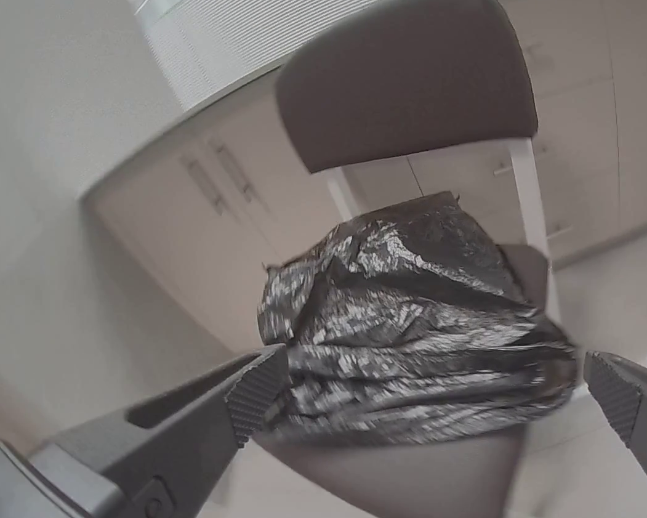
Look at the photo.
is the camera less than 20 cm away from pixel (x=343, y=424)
no
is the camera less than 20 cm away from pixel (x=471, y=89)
no
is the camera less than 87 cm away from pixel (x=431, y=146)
yes
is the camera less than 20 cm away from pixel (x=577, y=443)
no
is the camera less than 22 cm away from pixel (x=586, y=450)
no
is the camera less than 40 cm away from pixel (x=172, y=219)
no
